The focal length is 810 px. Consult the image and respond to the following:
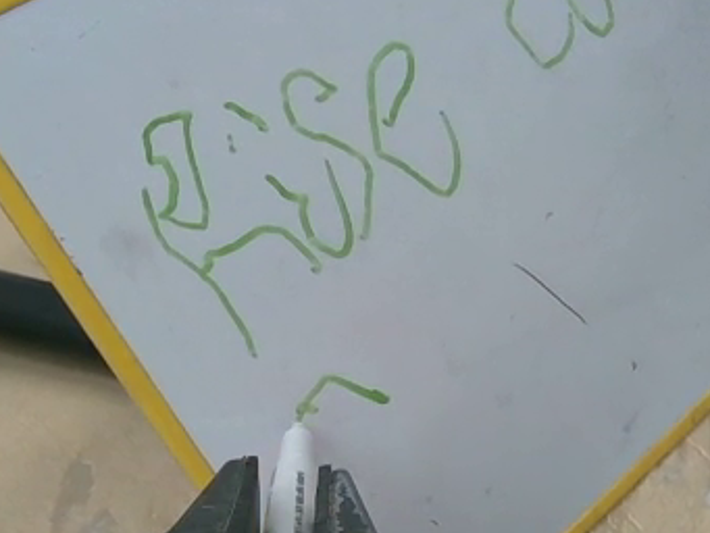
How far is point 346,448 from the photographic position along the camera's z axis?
210mm

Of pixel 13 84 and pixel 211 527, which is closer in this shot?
pixel 211 527

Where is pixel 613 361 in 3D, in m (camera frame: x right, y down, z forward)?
(0.081, 0.030, 0.256)

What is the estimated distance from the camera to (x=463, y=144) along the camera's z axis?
23.4 centimetres

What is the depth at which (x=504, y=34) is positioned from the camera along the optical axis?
0.242 metres

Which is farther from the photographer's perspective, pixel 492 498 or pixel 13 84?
pixel 492 498

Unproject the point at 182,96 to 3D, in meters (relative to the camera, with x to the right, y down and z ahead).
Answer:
(-0.041, -0.040, 0.198)

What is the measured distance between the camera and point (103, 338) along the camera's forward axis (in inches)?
7.29

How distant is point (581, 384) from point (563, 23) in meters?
0.108

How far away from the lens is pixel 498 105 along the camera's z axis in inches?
9.45

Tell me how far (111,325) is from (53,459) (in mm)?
147

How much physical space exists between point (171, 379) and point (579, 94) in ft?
0.493

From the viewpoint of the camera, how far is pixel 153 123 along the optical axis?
0.637 ft

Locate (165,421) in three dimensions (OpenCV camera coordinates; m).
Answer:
(-0.045, 0.037, 0.189)

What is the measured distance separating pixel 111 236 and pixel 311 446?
6.8 cm

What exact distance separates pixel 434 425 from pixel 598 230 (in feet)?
0.271

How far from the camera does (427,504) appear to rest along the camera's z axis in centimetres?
22.1

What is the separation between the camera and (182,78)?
0.198 metres

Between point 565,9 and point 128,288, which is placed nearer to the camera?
point 128,288

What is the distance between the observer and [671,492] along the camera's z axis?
0.259 meters

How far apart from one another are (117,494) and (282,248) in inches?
5.48

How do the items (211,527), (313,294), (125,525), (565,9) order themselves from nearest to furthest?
1. (211,527)
2. (313,294)
3. (565,9)
4. (125,525)

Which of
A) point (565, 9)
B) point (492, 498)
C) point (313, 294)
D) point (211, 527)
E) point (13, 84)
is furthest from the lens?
point (565, 9)
